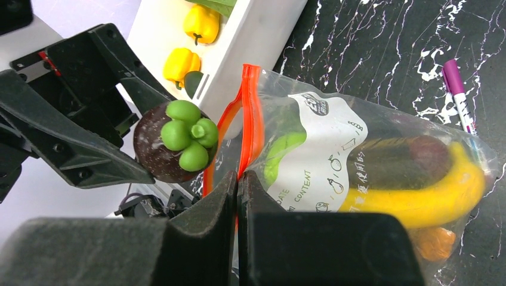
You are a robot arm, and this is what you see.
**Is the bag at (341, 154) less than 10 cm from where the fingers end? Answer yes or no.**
Yes.

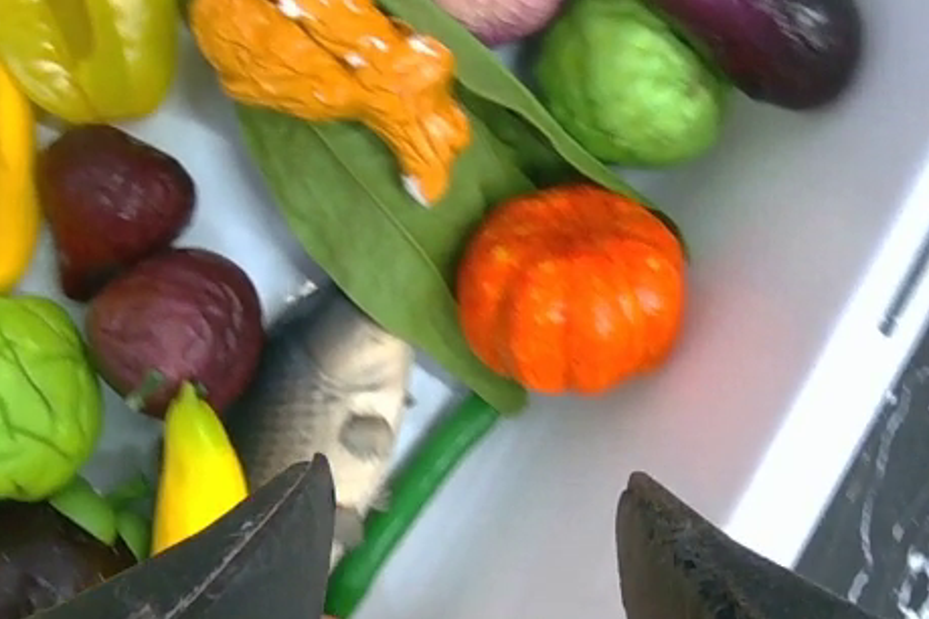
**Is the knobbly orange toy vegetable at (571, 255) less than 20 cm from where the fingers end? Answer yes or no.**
Yes.

